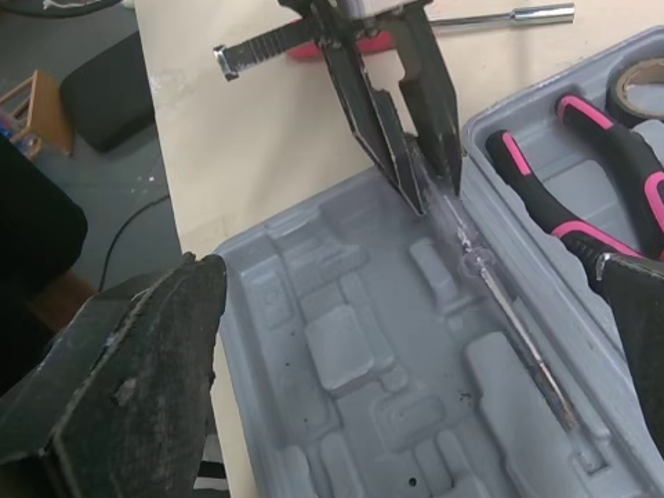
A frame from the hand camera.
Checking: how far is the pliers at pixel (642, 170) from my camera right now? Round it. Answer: 0.20m.
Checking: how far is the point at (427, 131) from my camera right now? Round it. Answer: 0.20m.
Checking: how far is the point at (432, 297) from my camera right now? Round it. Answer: 0.22m.
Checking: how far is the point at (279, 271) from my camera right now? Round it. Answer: 0.25m.
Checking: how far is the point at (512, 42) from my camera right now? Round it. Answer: 0.30m.
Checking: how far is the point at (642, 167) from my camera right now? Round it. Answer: 0.20m.
